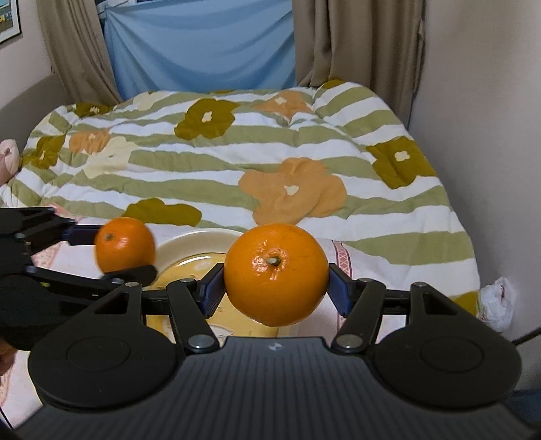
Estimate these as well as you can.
Q: Can you estimate how far the point at x=99, y=34 is from the point at x=112, y=175? Answer in cm. Answer in JSON.
A: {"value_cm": 102.8}
Q: Can you estimate how far the point at x=257, y=348 is from the point at x=321, y=140? Answer in cm. Answer in JSON.
A: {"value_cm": 74.1}
Q: Can you estimate how far the point at x=237, y=8 is from the point at x=206, y=36? Answer in cm. Answer in JSON.
A: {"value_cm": 23.2}
Q: I want to know how far the point at x=165, y=272 is from the camera. Answer in cm. Answer in JSON.
A: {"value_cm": 28.6}
Q: Which is further off, the point at x=321, y=140 or the point at x=99, y=34? Answer in JSON.
A: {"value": "point at x=99, y=34"}
Q: What depth would a depth sensor at the camera report for the point at x=206, y=36? Answer in cm. Answer in JSON.
A: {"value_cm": 111.4}
Q: What's the depth of the point at x=257, y=348 in this frame? Answer in cm. Answer in JSON.
A: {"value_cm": 5.5}
